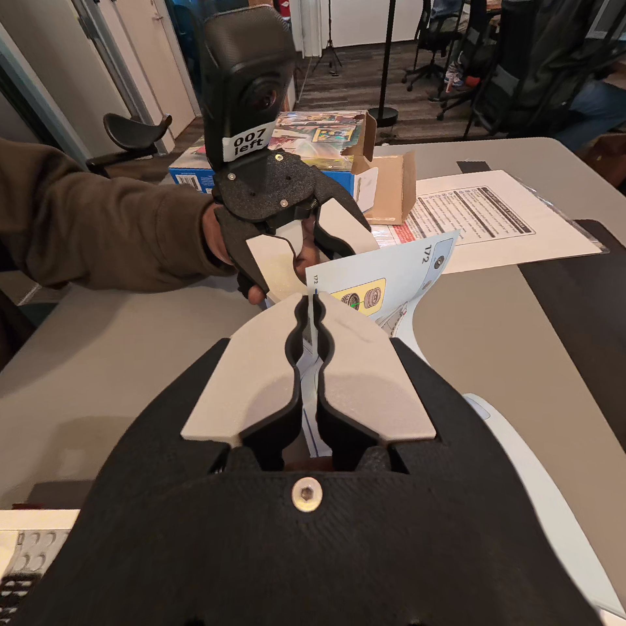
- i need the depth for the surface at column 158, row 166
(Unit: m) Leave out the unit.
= 2.602
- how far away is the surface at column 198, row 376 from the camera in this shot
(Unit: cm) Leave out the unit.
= 8.0
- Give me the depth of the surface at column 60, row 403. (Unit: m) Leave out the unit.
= 0.251
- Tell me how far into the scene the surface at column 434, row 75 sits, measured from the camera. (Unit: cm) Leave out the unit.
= 360.8
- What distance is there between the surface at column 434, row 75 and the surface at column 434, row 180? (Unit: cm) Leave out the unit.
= 462.8
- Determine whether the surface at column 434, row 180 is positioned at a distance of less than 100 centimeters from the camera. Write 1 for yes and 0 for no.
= 1
